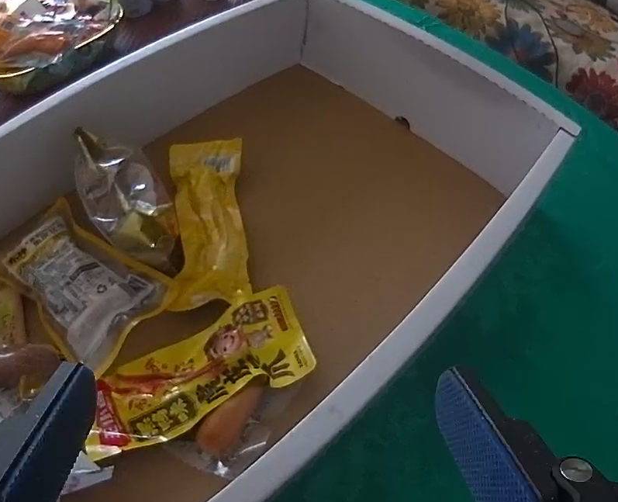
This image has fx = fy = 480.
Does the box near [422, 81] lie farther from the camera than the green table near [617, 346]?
Yep.
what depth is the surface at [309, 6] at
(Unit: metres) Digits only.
0.463
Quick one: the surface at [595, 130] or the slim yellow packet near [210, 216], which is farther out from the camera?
surface at [595, 130]
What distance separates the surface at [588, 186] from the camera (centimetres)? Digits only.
44.9
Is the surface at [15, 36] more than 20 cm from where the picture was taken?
Yep.
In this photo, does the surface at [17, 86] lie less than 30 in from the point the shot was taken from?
Yep.
